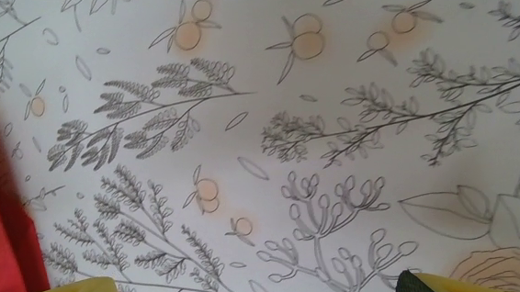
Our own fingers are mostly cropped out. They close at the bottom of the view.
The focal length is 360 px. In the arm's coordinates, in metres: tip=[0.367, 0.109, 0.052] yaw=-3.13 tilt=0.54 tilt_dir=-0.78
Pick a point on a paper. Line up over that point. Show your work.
Paper: pixel (245, 127)
Where the gripper would land: (301, 246)
Offset right in the picture ≈ -0.021 m
Offset up in the picture ≈ 0.043 m
Picture right, in the arm's axes = (cos(yaw), sin(yaw)) = (cos(-3.13), sin(-3.13)) = (-1.000, -0.012)
Picture up, in the arm's axes = (-sin(yaw), cos(yaw)) = (0.012, -1.000)
Move = offset right × picture right + offset up × picture up = -0.021 × (-1.000, -0.012) + 0.043 × (0.012, -1.000) = (0.022, -0.043) m
New position = tip + move = (0.367, 0.109) + (0.022, -0.043) = (0.389, 0.066) m
Distance to move = √(0.022² + (-0.043)²) = 0.048 m
Already lined up (within 0.02 m)? 0.048 ≥ 0.02, so no
